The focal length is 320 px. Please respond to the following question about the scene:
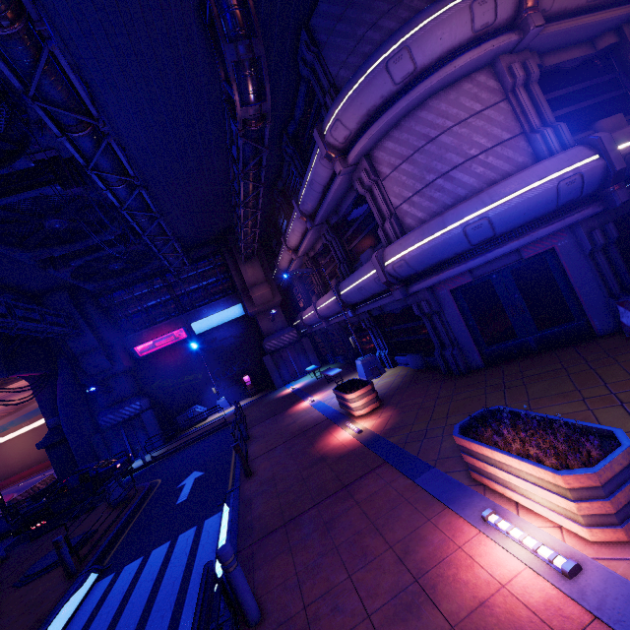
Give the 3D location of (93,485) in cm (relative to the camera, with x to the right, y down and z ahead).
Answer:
(-1105, 851, 1569)

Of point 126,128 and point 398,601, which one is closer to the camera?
point 398,601

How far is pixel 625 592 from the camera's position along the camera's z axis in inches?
112

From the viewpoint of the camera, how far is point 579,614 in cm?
286

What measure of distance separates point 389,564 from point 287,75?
15.2m

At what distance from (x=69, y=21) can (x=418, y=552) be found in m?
13.3

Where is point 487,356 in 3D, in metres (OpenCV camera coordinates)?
(5.36, 1.30, 9.77)

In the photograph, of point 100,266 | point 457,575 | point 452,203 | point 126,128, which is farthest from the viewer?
point 100,266

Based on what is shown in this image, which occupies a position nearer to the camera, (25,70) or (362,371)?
(25,70)

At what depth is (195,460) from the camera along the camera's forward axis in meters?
15.4

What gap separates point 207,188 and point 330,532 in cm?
1719

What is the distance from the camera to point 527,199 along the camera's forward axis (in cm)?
736

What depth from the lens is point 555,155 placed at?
7523mm

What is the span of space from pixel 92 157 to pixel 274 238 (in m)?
19.5

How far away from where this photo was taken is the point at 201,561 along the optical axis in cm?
672

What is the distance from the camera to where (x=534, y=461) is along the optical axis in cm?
383

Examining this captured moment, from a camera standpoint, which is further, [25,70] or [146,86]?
[146,86]

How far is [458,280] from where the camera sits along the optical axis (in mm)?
9664

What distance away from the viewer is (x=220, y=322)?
2803cm

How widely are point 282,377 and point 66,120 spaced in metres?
20.4

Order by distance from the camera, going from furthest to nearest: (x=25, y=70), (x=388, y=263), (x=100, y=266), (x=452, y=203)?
(x=100, y=266) → (x=388, y=263) → (x=452, y=203) → (x=25, y=70)

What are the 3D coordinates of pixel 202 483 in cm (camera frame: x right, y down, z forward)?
(-413, 619, 1155)

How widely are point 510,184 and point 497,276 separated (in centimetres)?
270
